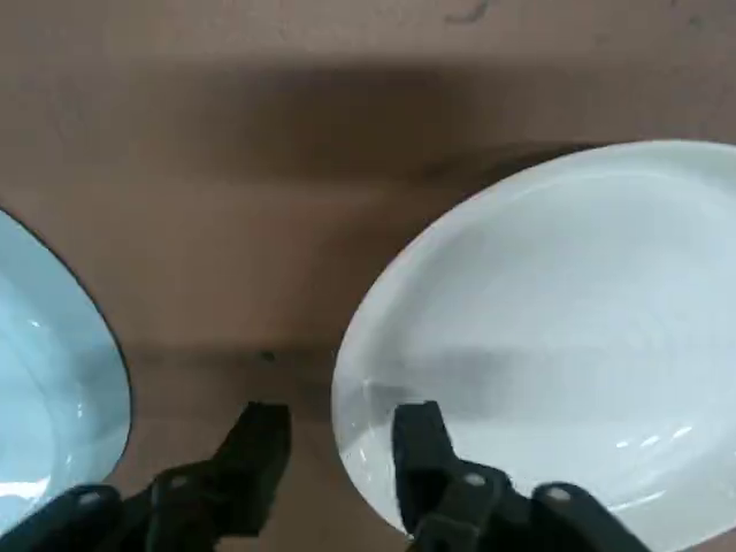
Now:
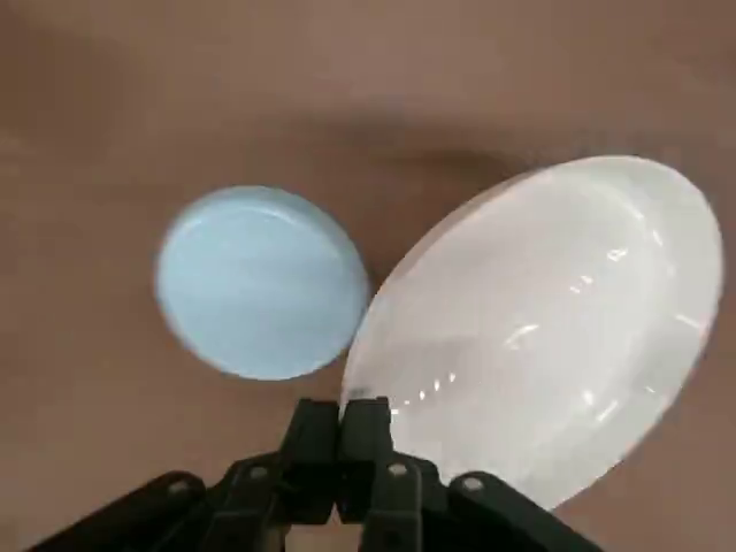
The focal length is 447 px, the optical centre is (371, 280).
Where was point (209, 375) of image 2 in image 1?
out of view
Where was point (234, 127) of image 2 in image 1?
out of view
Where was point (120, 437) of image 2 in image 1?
out of view
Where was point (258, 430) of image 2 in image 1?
out of view
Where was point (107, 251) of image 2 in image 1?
out of view
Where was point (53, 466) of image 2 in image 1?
out of view
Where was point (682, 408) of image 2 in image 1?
out of view
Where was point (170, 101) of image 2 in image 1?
out of view
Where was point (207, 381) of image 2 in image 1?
out of view
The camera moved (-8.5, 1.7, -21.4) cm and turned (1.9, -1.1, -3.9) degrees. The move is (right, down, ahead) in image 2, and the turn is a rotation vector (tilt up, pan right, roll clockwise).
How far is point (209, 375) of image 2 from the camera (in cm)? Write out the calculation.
Match in image 1: out of view, so can't triangulate
Estimated depth ≈ 43.1 cm
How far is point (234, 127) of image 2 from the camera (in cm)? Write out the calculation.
Match in image 1: out of view, so can't triangulate
Estimated depth ≈ 33.6 cm
